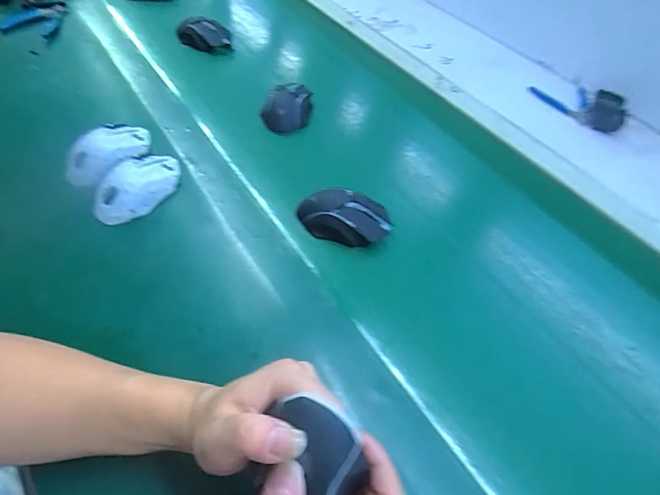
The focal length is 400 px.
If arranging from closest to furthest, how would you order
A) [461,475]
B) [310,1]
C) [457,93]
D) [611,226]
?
[461,475] < [611,226] < [457,93] < [310,1]

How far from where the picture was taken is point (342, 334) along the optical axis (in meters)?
0.404

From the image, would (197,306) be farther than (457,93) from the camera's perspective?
No

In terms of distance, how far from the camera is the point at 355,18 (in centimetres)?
87.5

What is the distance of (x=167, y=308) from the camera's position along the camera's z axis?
16.08 inches

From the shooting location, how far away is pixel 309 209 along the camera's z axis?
0.493m

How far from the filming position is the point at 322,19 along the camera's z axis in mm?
863

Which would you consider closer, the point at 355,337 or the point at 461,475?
the point at 461,475

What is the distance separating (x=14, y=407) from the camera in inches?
11.13

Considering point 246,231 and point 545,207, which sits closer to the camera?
point 246,231

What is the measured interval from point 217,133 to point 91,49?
0.331 meters

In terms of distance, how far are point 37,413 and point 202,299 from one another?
16.8 centimetres

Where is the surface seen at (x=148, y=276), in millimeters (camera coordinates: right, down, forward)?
(-199, 32, 433)

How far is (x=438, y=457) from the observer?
13.46 inches

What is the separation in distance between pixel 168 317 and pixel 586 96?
0.816m

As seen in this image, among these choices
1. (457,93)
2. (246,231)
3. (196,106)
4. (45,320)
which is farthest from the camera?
(457,93)

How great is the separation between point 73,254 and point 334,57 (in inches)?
23.09

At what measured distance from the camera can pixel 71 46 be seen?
2.350ft

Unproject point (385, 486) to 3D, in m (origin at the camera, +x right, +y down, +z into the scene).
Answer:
(0.034, 0.147, 0.244)

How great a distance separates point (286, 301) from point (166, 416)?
0.573 ft

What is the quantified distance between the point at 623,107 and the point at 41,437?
0.941 metres

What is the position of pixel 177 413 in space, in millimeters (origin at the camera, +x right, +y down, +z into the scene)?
(-108, 117, 280)

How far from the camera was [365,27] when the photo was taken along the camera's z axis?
86.4cm
